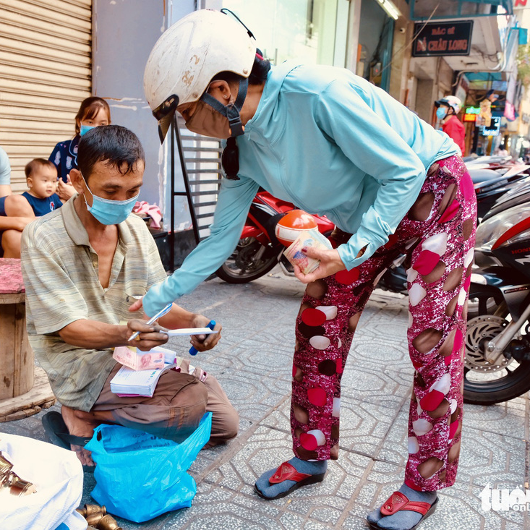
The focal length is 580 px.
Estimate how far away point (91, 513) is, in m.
1.930
